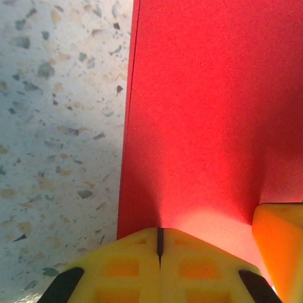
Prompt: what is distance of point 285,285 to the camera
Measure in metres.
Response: 0.084 metres.

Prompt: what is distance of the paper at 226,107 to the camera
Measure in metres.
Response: 0.090 metres.

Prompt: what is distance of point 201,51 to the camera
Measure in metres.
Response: 0.078 metres.

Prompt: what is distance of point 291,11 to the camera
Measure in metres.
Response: 0.089 metres.

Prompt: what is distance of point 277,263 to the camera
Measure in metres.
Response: 0.090 metres.

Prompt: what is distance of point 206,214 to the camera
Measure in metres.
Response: 0.103 metres.

